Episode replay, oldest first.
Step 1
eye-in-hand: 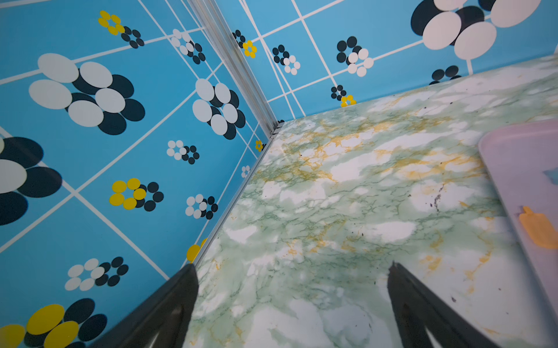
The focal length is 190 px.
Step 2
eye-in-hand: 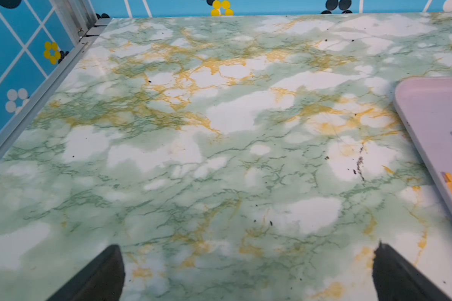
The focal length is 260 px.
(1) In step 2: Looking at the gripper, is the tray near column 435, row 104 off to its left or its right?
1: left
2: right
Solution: 2
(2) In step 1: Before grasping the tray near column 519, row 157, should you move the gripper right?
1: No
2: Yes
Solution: 2
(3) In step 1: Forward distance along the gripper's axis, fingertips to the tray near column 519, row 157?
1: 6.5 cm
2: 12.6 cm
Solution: 2
